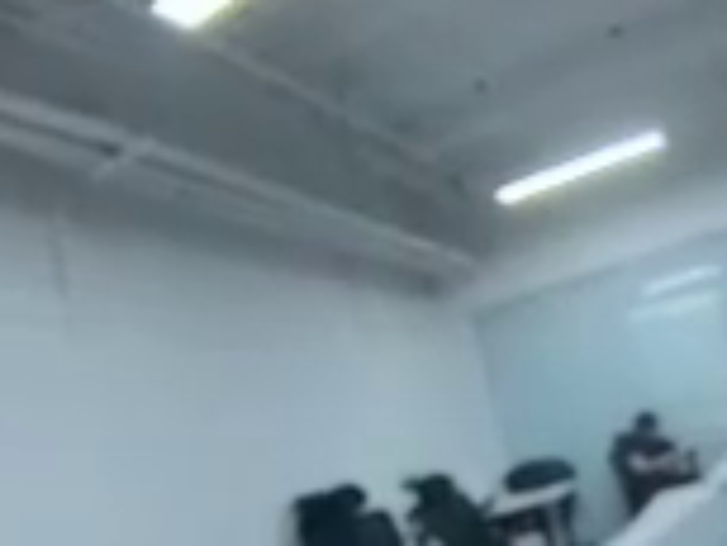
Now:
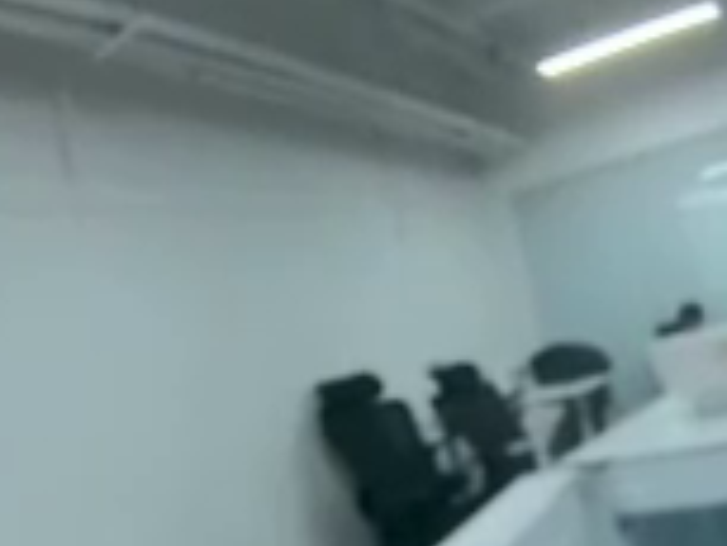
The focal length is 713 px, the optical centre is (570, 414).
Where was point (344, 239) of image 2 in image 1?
[317, 357]
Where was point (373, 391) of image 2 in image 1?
[356, 502]
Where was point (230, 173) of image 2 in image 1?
[211, 292]
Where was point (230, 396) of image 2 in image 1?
[214, 508]
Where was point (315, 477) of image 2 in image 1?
out of view
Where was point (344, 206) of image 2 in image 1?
[316, 326]
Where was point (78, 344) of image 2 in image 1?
[68, 454]
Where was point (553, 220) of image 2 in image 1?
[511, 337]
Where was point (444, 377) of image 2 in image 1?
[420, 488]
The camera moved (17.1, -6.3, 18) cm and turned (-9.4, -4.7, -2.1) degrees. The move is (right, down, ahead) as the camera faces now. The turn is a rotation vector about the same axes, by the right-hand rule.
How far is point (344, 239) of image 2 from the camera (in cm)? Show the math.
Same point in image 1: (317, 357)
Lens distortion: too large to triangulate
Depth by eye ≈ 430.1 cm
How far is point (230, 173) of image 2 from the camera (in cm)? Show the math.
Same point in image 1: (211, 292)
Lens distortion: too large to triangulate
Depth by eye ≈ 357.9 cm
